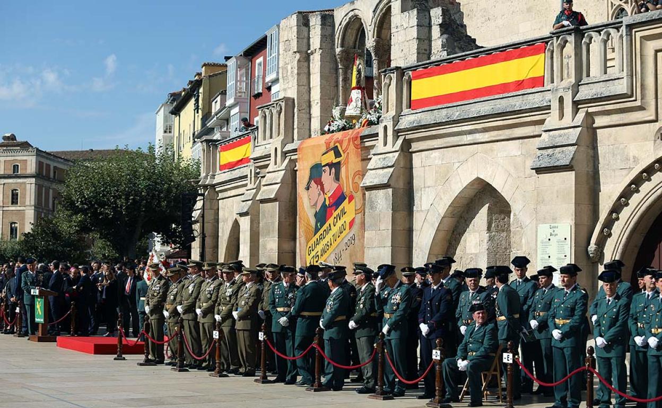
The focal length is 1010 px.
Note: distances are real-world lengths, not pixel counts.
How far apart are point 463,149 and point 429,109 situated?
45.8 inches

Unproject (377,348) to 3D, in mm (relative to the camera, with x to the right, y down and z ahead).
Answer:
(624, 1930, 13461)

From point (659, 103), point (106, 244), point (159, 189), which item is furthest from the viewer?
point (106, 244)

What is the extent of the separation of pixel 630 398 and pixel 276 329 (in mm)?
6087

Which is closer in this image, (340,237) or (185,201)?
(340,237)

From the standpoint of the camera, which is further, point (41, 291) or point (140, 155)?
point (140, 155)

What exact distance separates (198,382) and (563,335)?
578 cm

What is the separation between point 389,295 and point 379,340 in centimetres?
74

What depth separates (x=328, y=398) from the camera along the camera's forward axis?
13602 millimetres

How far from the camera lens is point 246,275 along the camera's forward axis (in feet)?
53.7

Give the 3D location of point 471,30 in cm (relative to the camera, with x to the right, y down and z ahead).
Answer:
(349, -429, 2506)

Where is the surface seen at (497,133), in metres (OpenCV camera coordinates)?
(2.88, -1.22, 17.52)

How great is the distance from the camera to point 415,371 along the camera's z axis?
48.0 ft

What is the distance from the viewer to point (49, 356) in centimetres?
1948

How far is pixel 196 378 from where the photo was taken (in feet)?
52.6

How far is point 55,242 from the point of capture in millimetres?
67125

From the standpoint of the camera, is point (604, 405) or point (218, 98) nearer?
point (604, 405)

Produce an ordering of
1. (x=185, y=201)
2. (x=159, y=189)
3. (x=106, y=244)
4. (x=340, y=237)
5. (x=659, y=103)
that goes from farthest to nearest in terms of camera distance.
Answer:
(x=106, y=244) → (x=159, y=189) → (x=185, y=201) → (x=340, y=237) → (x=659, y=103)

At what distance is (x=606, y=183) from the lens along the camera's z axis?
1560 centimetres

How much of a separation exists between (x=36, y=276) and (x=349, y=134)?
361 inches

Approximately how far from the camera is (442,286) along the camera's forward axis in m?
13.6

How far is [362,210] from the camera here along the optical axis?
20438mm

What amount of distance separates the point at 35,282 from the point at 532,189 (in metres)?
13.5
